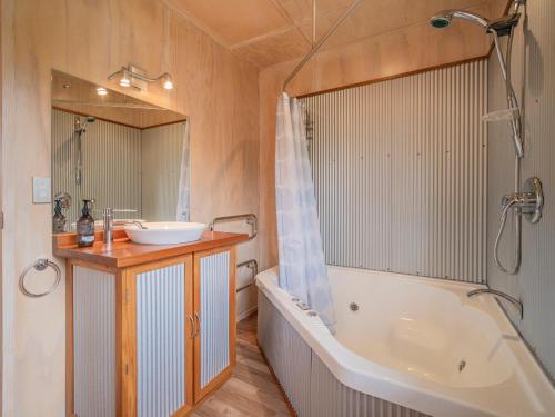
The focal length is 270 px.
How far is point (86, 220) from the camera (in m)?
1.34
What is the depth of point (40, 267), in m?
1.26
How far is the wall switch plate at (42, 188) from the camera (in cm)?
125.3
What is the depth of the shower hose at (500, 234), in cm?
122.3
